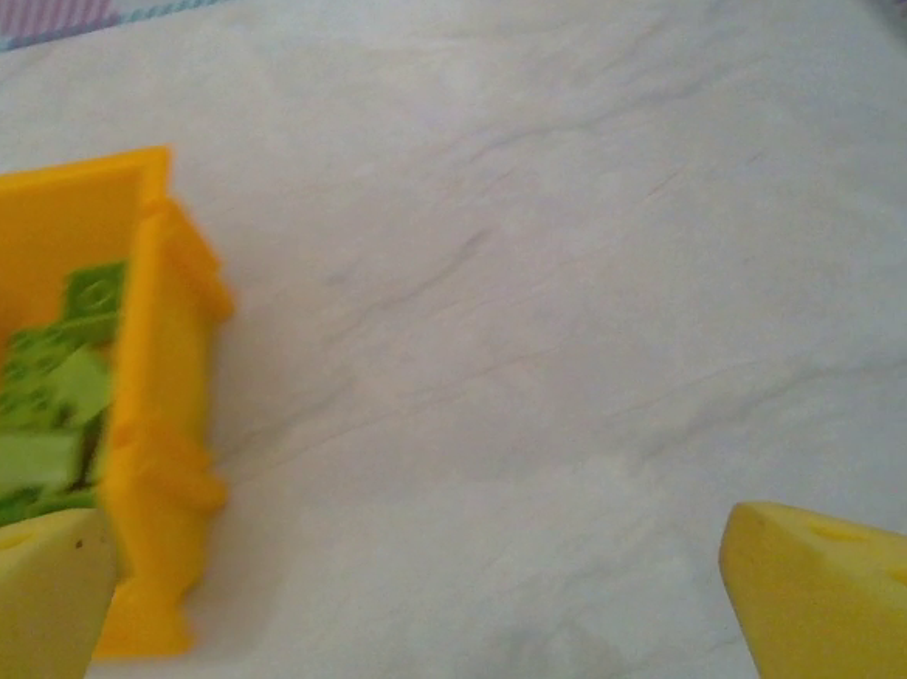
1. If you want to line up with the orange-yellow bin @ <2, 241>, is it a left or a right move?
left
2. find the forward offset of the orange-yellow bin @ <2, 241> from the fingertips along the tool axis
approximately 18.1 cm
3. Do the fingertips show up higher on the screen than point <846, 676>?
yes
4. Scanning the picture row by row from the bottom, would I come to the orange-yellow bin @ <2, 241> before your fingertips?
no
